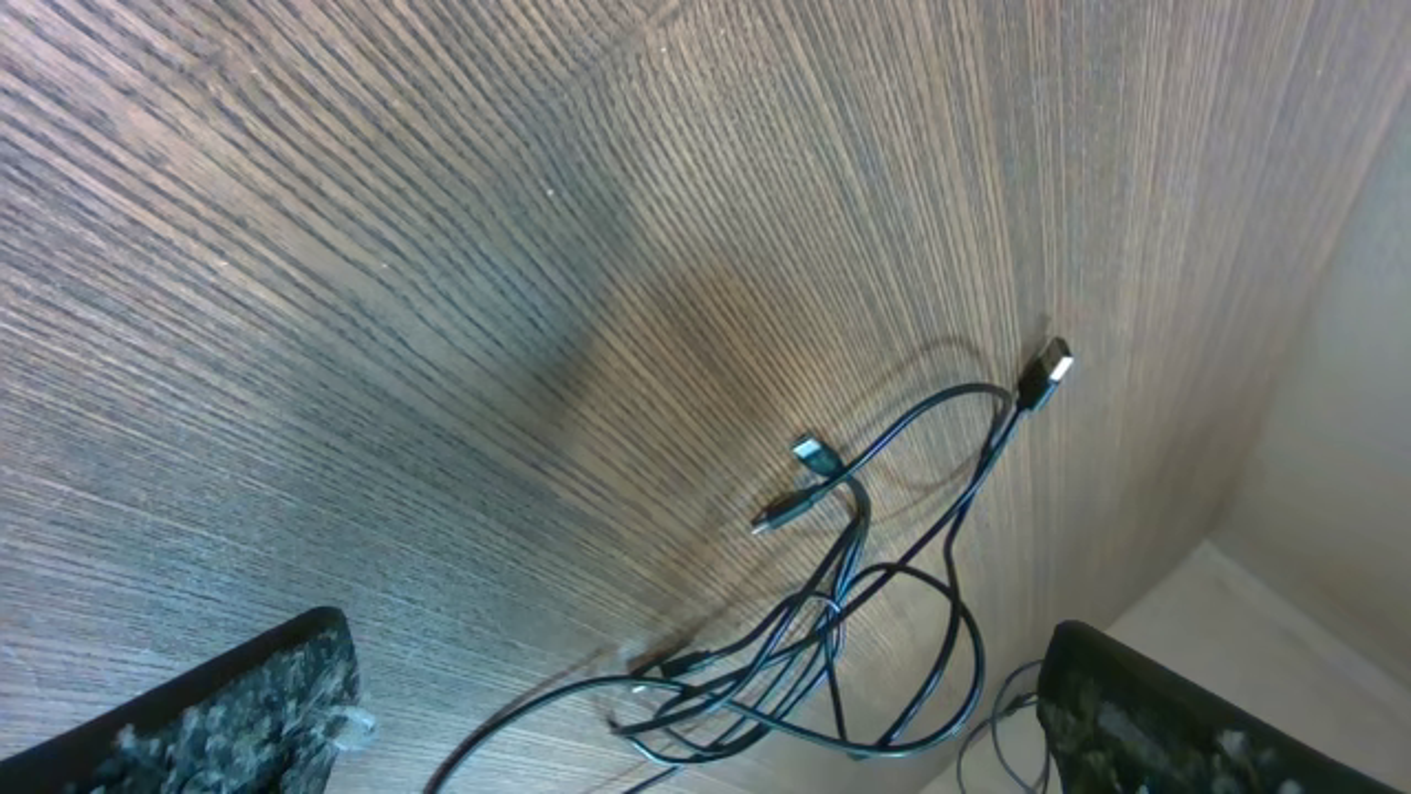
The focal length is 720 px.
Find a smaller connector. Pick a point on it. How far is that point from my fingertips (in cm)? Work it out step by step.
Where the fingertips would meet: pixel (699, 652), depth ≈ 9.5 cm
Smaller connector: pixel (1050, 365), depth ≈ 29.1 cm
Forward = object depth - fingertip depth = 29.1 - 9.5 = 19.6 cm
Right of the fingertips ≈ 14.1 cm
Down from the fingertips ≈ -4.8 cm
Straight-line distance = sqrt(forward^2 + right^2 + down^2) = sqrt(19.6^2 + 14.1^2 + (-4.8)^2) = 24.6 cm
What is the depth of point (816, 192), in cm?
17.2
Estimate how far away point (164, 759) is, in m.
0.063
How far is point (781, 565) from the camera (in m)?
0.281
